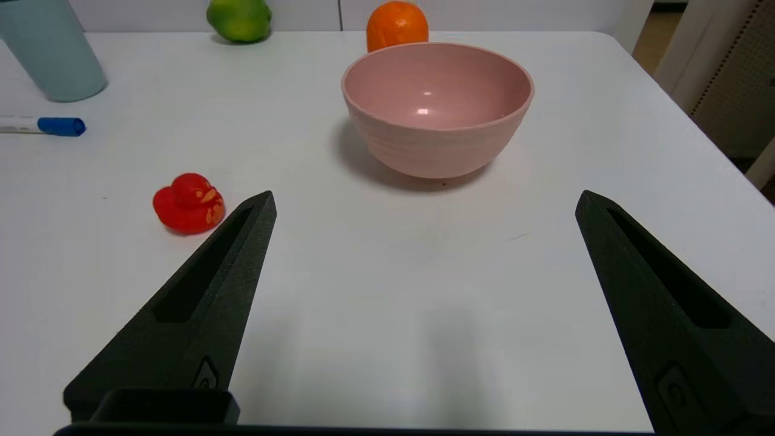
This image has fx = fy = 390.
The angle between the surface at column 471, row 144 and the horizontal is 76 deg.
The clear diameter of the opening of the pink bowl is 14.3 centimeters.
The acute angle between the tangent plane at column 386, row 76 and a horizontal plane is 78 deg.
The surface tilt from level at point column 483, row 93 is 72 deg.
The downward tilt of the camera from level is 45 deg.
